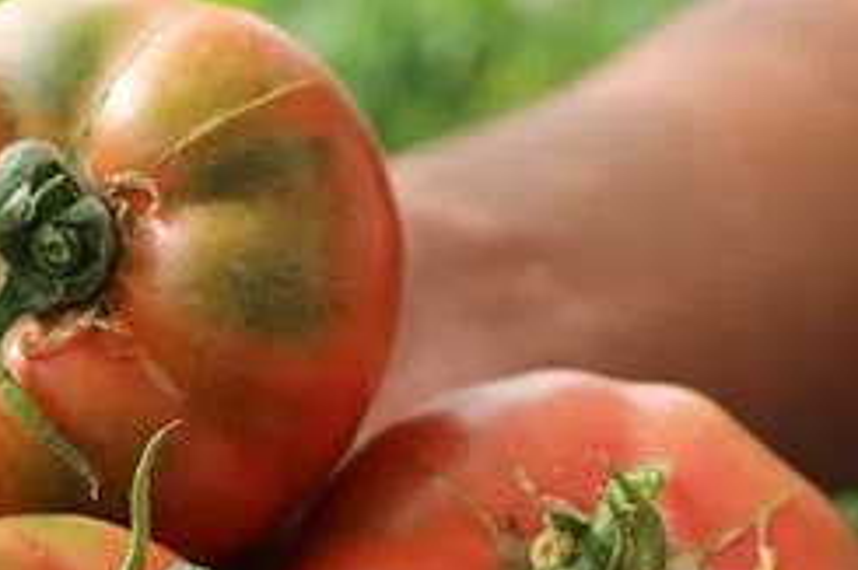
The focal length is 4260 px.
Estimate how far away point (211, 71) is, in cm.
55.5
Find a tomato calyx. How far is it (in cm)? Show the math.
Location: (40, 264)
Opposite edges: (36, 141), (92, 494)
Apparent span = sqrt((92 - 36)^2 + (494 - 141)^2) = 357 px
Real span: about 4.6 cm
Depth = focal length * real span / apparent span = 4260 * 4.6 / 357 = 54.9 cm
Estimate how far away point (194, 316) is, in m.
0.55
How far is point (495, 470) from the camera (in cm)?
57.6
